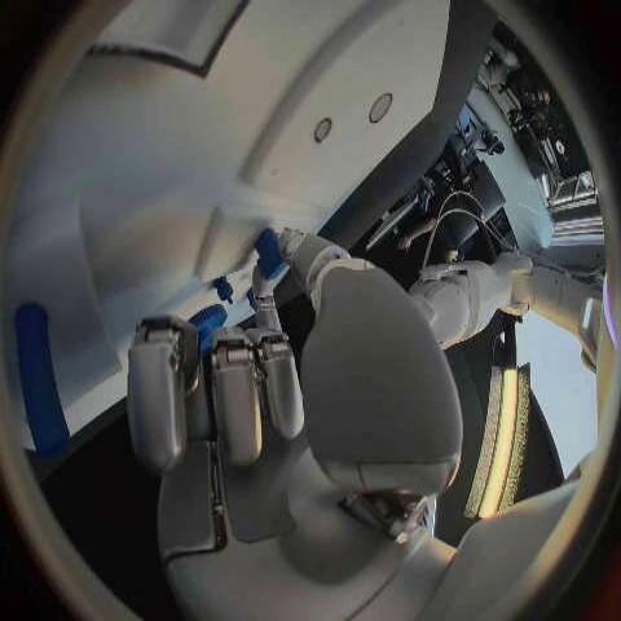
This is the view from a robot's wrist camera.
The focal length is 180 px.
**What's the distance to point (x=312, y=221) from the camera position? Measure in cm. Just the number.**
17.5

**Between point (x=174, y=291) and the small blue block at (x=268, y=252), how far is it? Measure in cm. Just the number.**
7.4

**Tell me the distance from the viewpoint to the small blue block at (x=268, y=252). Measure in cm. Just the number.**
12.3

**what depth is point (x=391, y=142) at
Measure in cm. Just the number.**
13.6

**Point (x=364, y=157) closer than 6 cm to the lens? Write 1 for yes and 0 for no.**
0

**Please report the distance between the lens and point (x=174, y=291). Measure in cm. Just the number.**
10.3

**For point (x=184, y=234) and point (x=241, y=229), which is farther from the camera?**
point (x=241, y=229)

